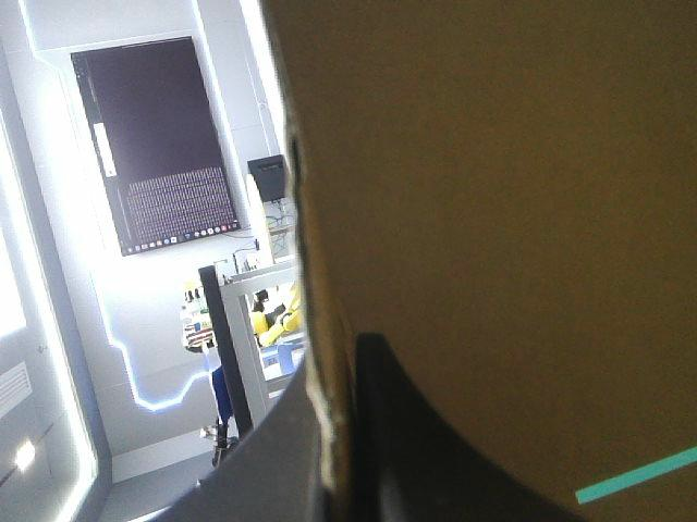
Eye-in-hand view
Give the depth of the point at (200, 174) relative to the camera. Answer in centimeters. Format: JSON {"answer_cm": 521}
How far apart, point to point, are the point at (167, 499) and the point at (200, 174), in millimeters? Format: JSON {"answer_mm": 2884}
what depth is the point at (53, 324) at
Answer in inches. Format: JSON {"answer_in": 185}
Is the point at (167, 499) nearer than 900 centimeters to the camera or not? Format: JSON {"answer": true}
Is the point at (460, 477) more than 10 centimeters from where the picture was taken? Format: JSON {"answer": false}
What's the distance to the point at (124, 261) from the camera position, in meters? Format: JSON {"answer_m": 5.08}
